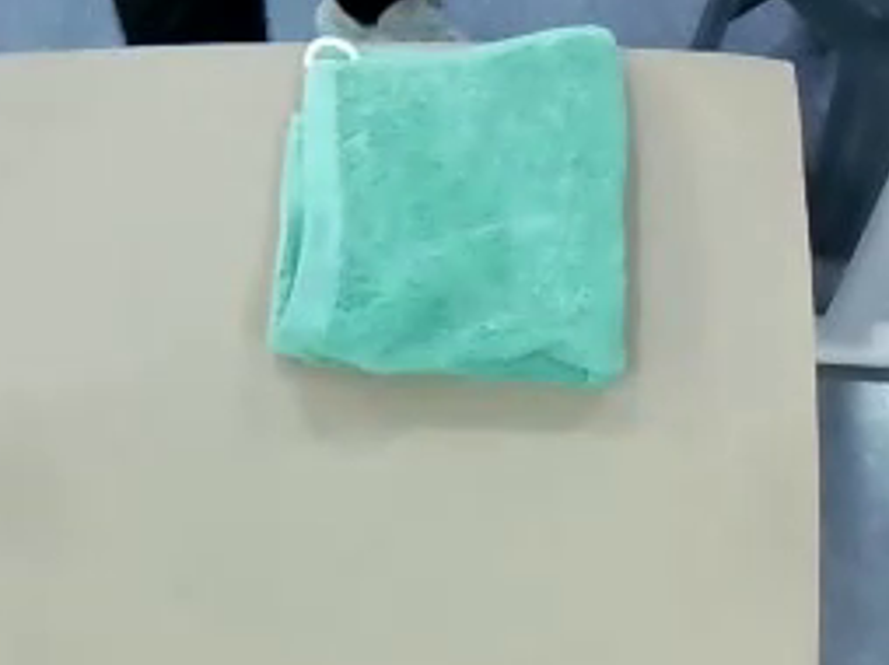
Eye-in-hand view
What is the distance between the camera and the green towel at (449, 176) in cm?
Answer: 60.6 cm
teleop here, will the green towel at (449, 176) fit between the pads at 9 cm open? (Y/N)
Answer: N
